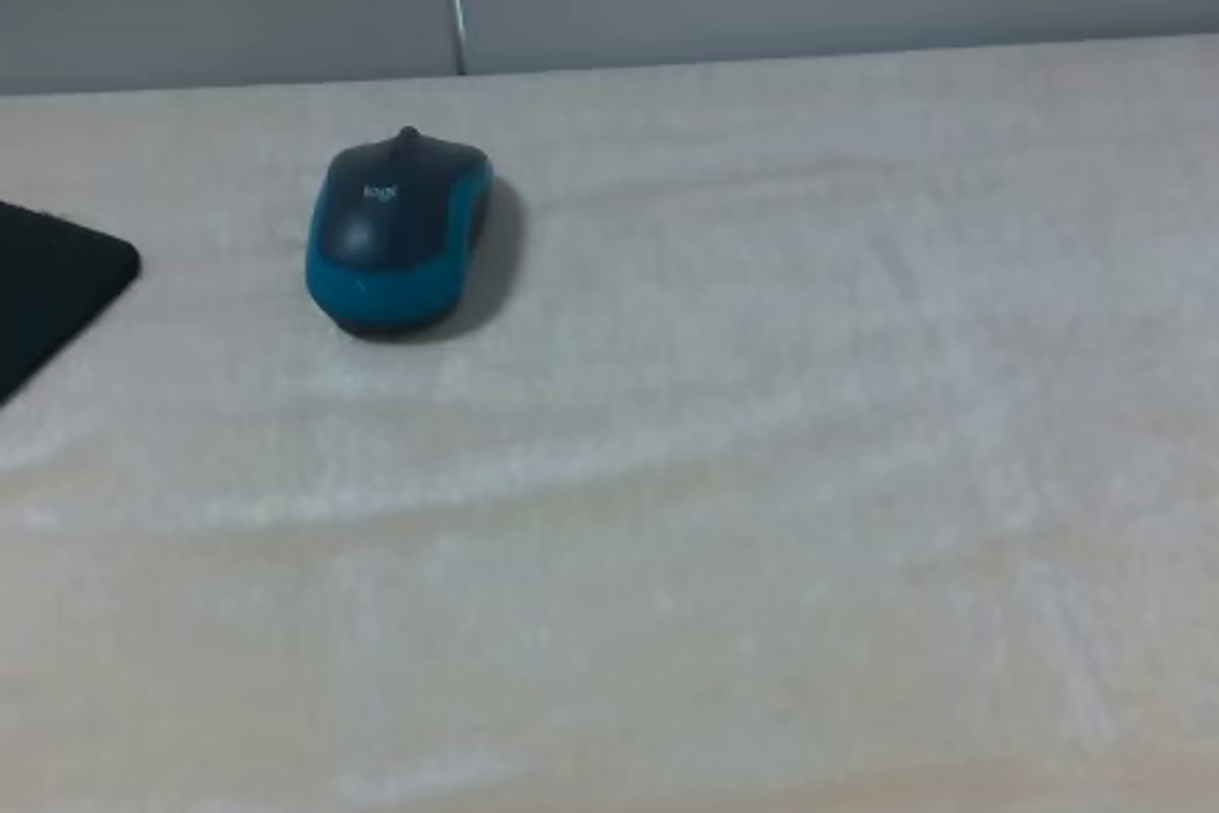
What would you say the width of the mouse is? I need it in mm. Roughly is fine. Roughly 53 mm.
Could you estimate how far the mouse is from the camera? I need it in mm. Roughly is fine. The mouse sits about 546 mm away.
